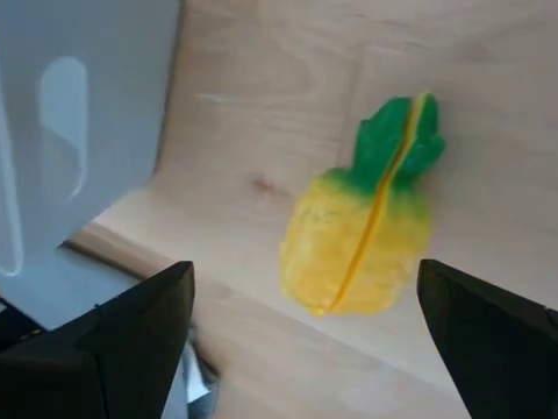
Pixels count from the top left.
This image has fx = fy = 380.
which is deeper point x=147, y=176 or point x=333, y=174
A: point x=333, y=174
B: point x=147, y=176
B

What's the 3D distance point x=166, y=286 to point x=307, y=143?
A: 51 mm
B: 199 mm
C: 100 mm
C

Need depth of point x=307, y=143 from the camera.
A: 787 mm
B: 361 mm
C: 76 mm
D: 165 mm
D

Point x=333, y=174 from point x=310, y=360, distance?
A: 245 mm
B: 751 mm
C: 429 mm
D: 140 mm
D

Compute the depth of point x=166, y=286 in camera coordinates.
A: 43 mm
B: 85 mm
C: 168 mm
B

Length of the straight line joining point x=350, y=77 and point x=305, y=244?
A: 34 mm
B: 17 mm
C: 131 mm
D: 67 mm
D

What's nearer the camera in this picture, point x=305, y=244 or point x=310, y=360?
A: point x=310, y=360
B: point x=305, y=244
B

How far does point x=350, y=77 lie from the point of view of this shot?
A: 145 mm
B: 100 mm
A

